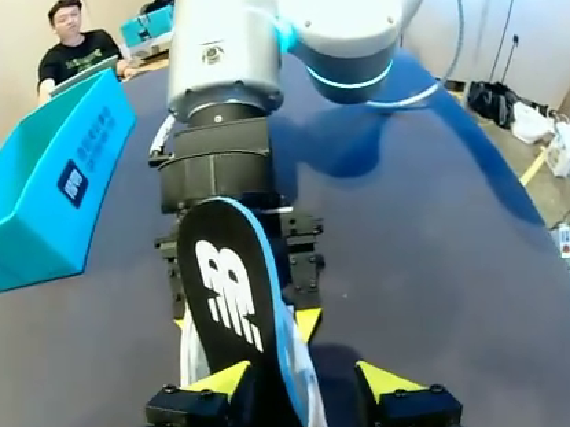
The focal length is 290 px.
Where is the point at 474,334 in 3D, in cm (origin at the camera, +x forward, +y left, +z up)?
(22.1, -18.5, -11.3)

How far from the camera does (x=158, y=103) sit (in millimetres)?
573

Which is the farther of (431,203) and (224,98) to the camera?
(431,203)

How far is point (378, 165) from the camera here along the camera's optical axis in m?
0.370

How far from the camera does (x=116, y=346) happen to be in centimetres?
25.9

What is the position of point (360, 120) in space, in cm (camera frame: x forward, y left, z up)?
(43.6, -11.7, 15.1)

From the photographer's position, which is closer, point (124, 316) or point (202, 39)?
point (202, 39)

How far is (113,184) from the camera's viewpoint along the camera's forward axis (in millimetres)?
425

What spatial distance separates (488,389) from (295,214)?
0.243m

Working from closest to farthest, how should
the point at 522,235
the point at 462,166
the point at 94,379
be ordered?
the point at 94,379, the point at 522,235, the point at 462,166

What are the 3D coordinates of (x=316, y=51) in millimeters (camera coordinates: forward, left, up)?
(225, -25, 143)

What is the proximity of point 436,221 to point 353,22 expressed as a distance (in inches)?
9.20

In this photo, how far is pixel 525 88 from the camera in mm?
1613

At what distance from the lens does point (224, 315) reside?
0.147m

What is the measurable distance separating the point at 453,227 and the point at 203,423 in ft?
1.066

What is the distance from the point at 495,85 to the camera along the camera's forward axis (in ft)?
5.340

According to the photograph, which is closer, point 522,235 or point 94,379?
point 94,379

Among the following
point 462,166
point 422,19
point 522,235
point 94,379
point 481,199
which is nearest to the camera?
point 94,379

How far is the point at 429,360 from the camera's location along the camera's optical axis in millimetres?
216

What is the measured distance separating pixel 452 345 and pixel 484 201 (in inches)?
7.95

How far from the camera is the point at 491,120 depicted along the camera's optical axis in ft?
5.474

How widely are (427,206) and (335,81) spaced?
0.180 m

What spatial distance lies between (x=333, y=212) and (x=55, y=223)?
1.151 feet
